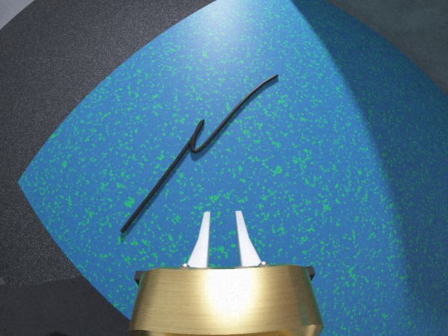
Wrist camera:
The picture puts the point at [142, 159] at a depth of twenty-four centimetres.
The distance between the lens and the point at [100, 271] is twenty centimetres.
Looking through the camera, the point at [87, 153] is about twenty-four centimetres away.
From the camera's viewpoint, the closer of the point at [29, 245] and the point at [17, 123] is the point at [29, 245].
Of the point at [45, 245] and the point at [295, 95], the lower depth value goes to the point at [295, 95].
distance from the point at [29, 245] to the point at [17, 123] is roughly ninety-six centimetres
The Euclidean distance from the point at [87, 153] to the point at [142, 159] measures eight centimetres.
